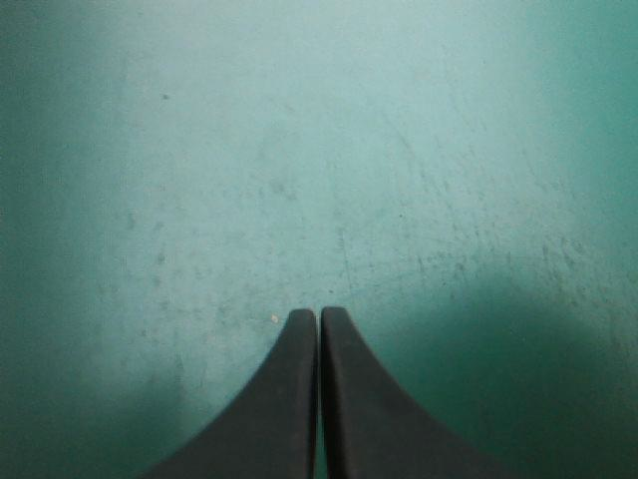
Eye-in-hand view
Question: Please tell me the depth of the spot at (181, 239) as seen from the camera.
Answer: Somewhere near 23.3 centimeters.

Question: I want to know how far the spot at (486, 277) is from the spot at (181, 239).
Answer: That's roughly 18.3 centimeters.

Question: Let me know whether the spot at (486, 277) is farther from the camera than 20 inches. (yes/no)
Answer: No

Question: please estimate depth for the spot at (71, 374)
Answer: Roughly 19.5 centimeters from the viewpoint.

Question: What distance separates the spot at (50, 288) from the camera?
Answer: 20.3 centimeters from the camera.

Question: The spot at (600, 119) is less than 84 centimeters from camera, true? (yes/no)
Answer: Yes

